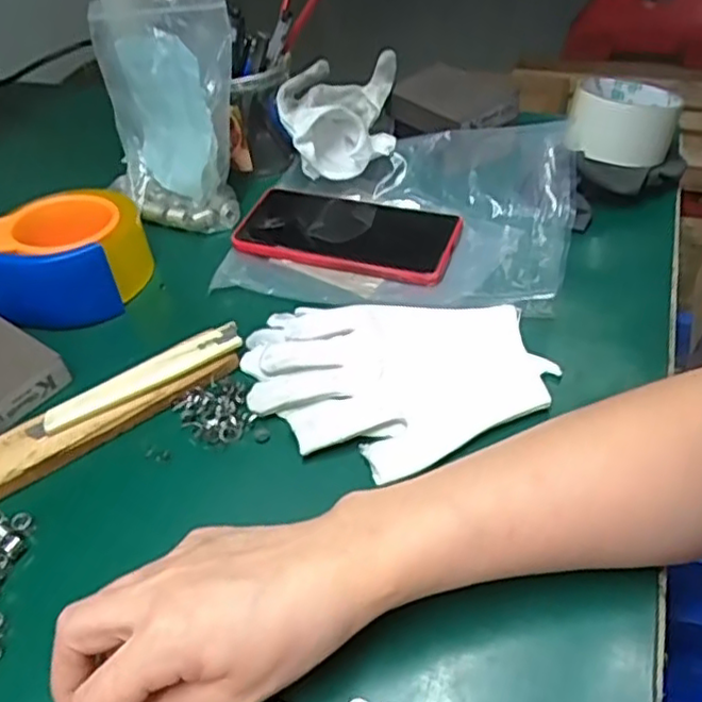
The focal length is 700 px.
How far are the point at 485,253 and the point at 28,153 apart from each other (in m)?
0.450

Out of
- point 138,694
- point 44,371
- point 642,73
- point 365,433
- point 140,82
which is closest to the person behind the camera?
point 138,694

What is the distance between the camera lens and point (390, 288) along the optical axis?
1.627ft

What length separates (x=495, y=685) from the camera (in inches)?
11.77

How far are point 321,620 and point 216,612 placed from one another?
41mm

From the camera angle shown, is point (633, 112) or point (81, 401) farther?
point (633, 112)

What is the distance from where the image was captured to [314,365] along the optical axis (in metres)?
0.435

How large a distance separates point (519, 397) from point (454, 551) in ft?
0.450

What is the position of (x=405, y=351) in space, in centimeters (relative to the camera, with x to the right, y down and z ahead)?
(3.4, 0.0, 43.2)

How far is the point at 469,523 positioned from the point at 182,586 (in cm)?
12.0

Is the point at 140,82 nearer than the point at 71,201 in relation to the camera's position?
No

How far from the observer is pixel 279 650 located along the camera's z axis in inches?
10.70

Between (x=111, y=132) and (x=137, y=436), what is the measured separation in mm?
322

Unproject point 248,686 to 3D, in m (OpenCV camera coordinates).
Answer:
(-0.040, 0.130, 0.271)

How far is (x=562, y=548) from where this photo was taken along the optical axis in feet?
0.997

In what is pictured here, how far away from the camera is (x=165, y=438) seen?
0.416 m

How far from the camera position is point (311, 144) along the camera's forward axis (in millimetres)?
548

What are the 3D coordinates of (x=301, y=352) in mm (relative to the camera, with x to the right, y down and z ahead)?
(-31, 1, 440)

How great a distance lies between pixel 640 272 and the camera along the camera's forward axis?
54.4 cm

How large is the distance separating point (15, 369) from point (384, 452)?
23.9 cm

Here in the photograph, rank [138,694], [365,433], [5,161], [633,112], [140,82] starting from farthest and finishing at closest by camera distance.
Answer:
1. [5,161]
2. [140,82]
3. [633,112]
4. [365,433]
5. [138,694]

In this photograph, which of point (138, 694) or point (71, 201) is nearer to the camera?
point (138, 694)

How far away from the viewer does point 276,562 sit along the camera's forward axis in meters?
0.287
